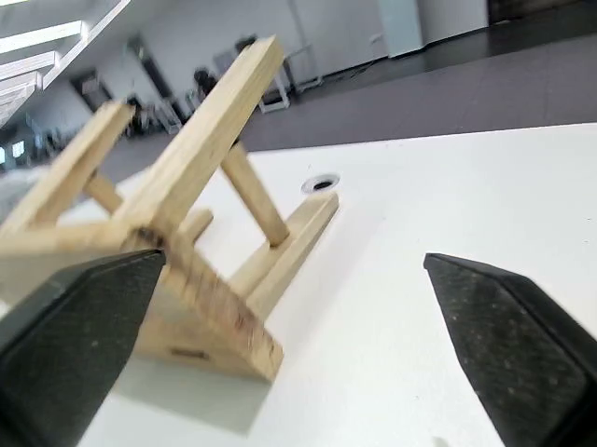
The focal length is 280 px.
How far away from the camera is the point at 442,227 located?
0.844 feet

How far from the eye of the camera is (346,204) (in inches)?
13.41

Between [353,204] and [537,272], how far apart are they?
0.18m

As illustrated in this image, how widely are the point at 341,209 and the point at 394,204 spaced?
0.195ft

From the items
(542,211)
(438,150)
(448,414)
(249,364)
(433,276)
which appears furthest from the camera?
(438,150)

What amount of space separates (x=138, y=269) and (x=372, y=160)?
0.38 meters

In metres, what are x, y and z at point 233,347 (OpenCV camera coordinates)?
(-0.039, 0.066, 0.173)

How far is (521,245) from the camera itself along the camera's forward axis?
215 mm

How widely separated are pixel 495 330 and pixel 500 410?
0.059ft

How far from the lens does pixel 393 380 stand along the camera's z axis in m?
0.17

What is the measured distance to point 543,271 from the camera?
0.631ft

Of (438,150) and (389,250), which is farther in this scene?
(438,150)

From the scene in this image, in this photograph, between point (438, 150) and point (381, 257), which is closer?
point (381, 257)

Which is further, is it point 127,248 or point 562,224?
point 562,224

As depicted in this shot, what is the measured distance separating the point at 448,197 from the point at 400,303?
142mm

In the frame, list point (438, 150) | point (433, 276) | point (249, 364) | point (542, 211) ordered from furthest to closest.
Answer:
point (438, 150) > point (542, 211) > point (249, 364) > point (433, 276)

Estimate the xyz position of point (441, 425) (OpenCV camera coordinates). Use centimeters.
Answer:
(7.3, 9.3, 14.2)

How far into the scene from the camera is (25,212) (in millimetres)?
233

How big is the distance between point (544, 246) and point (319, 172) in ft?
0.96

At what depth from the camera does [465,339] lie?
0.08 m

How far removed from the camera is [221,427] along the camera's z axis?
0.18m

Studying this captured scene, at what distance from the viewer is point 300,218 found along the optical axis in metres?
0.32

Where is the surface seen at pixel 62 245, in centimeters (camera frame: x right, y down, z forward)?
(-10.3, 0.3, 12.4)
